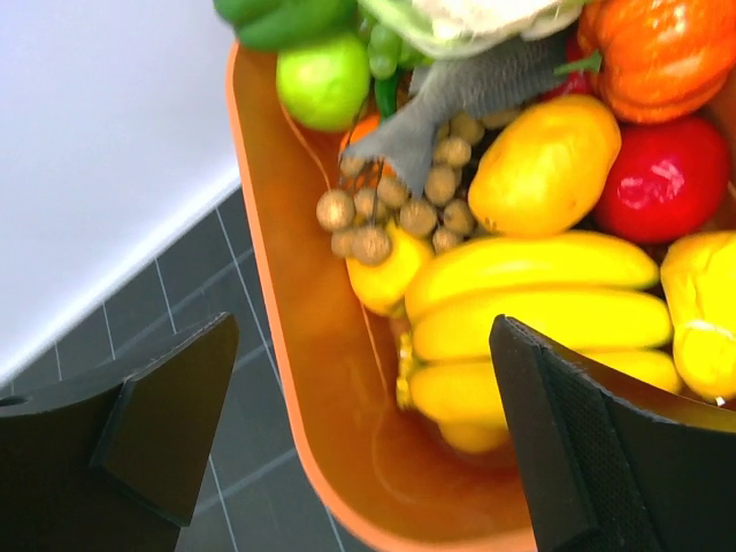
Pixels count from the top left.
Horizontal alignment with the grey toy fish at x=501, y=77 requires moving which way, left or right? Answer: I'm going with right.
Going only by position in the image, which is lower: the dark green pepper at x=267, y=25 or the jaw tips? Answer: In the image, the jaw tips appear lower than the dark green pepper at x=267, y=25.
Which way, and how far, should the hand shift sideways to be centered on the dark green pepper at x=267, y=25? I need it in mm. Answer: 62 millimeters left, approximately.
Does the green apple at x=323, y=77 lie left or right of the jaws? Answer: I'm going with left.
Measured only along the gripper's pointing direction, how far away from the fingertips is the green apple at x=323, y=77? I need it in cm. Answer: It's 22.0 centimeters.
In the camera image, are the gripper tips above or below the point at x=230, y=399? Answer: The gripper tips appear above the point at x=230, y=399 in the camera image.
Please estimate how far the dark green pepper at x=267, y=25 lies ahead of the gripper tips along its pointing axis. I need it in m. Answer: 0.218 meters or so.
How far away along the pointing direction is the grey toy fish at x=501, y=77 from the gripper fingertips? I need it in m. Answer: 0.166 meters along the approach axis.
